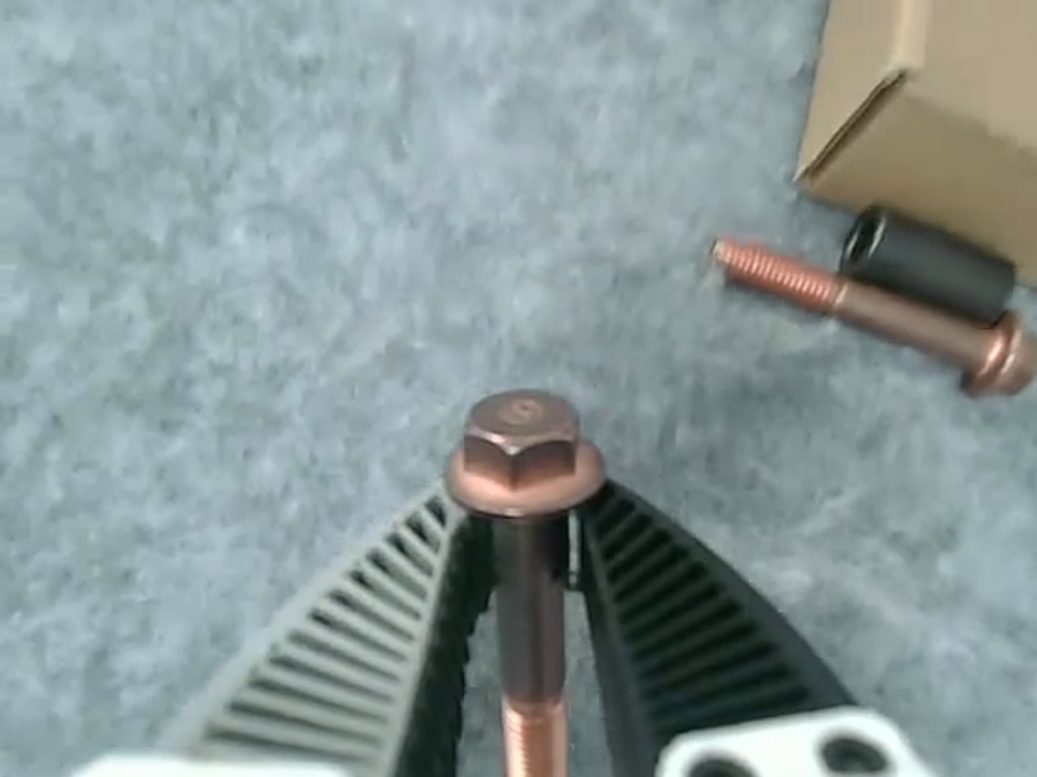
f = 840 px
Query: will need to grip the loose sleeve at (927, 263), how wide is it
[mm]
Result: 16mm
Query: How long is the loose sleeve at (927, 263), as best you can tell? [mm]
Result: 37mm
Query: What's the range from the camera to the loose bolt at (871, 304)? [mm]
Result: 186mm
